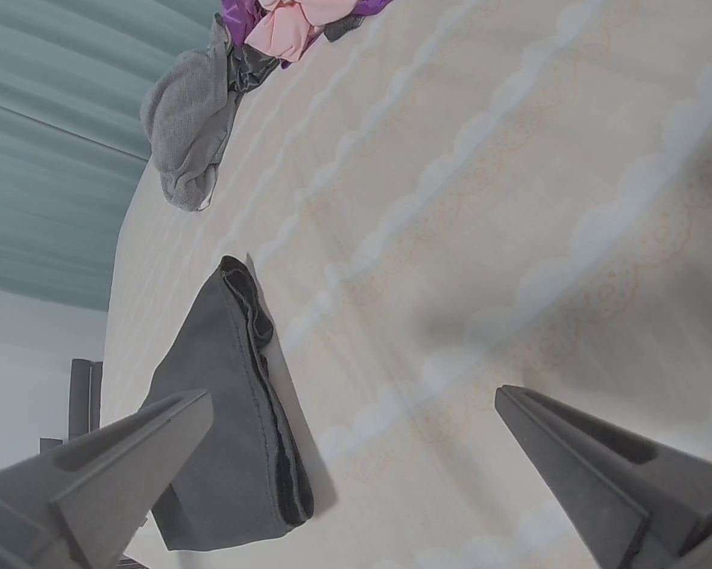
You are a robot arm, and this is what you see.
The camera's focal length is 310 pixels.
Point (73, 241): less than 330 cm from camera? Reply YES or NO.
YES
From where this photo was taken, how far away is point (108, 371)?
86.5 cm
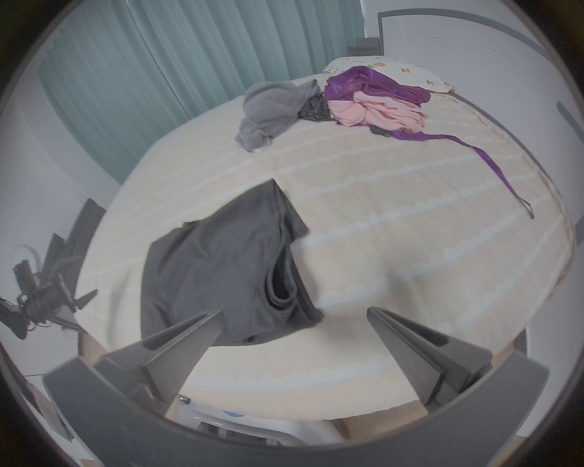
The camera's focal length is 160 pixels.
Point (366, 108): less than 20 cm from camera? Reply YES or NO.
NO
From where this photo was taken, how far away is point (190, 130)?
72.0 cm
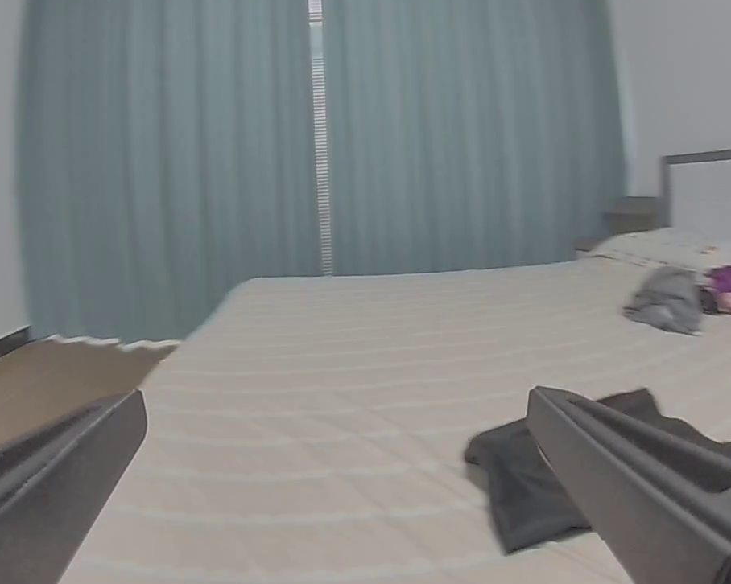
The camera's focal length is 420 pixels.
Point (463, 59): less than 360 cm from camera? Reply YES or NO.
YES
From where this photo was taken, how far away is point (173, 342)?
199.7 cm
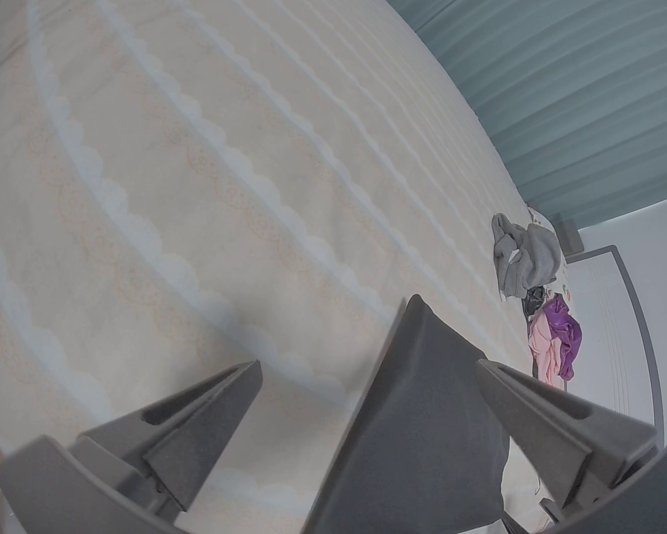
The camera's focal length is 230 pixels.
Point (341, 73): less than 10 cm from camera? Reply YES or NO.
NO
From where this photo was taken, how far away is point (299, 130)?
18.4 cm
